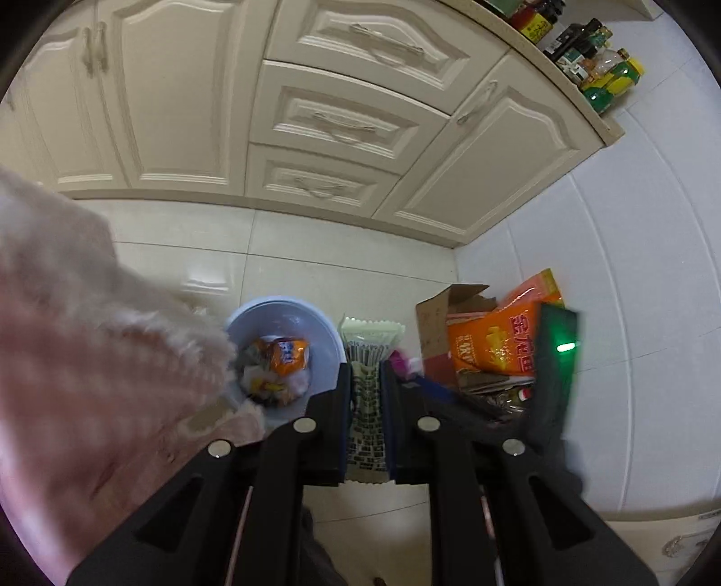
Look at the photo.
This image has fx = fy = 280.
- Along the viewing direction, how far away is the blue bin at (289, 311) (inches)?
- about 22.5 inches
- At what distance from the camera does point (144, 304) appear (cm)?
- about 15.8 centimeters
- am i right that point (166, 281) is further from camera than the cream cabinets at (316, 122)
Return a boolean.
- true
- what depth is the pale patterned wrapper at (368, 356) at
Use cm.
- about 12.9 centimeters
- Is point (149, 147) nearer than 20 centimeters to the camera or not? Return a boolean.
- false
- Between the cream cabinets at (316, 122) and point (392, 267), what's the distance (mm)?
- about 577 millimeters
